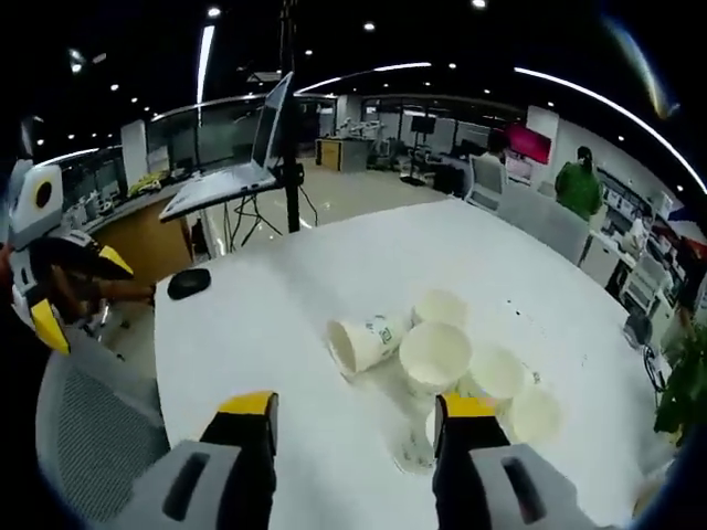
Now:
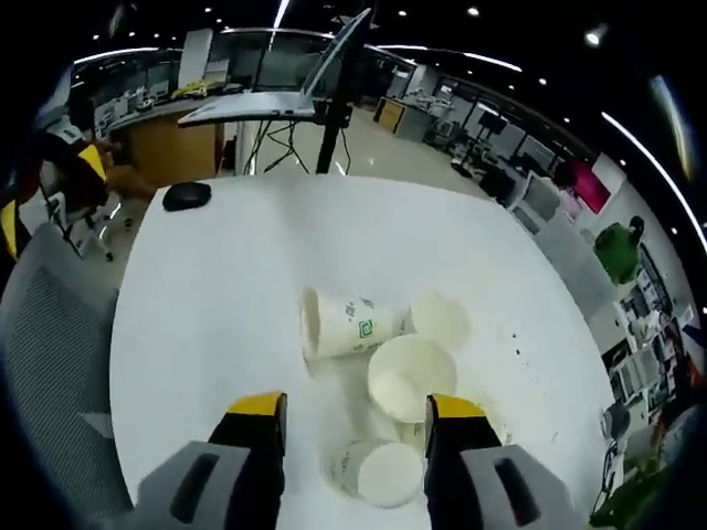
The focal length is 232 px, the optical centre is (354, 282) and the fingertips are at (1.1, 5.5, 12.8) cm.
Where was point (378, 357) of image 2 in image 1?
[404, 351]
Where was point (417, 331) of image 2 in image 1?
[423, 320]
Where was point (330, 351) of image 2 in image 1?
[366, 363]
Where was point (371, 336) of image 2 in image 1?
[392, 340]
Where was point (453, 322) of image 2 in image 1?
[452, 308]
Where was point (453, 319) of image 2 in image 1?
[451, 305]
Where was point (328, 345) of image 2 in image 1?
[363, 359]
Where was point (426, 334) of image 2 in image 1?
[433, 319]
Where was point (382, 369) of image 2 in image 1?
[412, 361]
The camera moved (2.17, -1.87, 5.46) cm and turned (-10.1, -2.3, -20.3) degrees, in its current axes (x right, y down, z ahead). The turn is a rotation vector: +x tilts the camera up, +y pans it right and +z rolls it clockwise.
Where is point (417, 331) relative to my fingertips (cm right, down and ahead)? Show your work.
Match in image 1: (423, 320)
Lens distortion: small
Corrected for the turn = (423, 320) rotated by (10.1, 2.3, 20.3) degrees = (421, 303)
Parallax in y = 303 - 331 = -28 px
Pixels from centre = 303 - 282 = 21 px
Depth = (focal length * move down - pixels from centre * move ahead) / parallax = (232 * (-1.87) - 21 * 5.46) / (-28) = (-433.84 - 114.66) / (-28) = -548.5 / (-28) = 19.6 cm
Right of the camera ≈ 5.5 cm
Down from the camera ≈ 4.3 cm
From the fingertips = (right, down, depth) - fingertips = (5.5, 4.3, 19.6) - (1.1, 5.5, 12.8) = (4.4, -1.2, 6.8) cm
Is that point where the fingertips would close? no
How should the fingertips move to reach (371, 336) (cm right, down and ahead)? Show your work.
Match in image 1: (392, 340)
Lens distortion: small
Corrected for the turn = (392, 340) rotated by (10.1, 2.3, 20.3) degrees = (385, 310)
Parallax in y = 310 - 336 = -26 px
Pixels from centre = 310 - 282 = 28 px
Depth = (focal length * move down - pixels from centre * move ahead) / parallax = (232 * (-1.87) - 28 * 5.46) / (-26) = (-433.84 - 152.88) / (-26) = -586.72 / (-26) = 22.6 cm
Right of the camera = (x - centre x) * depth / focal length = (371 - 354) * 22.6 / 232 = 1.7 cm
Down from the camera = (y - centre y) * depth / focal length = (336 - 282) * 22.6 / 232 = 5.3 cm
From the fingertips = (right, down, depth) - fingertips = (1.7, 5.3, 22.6) - (1.1, 5.5, 12.8) = (0.6, -0.2, 9.8) cm
Is that point where the fingertips would close? no
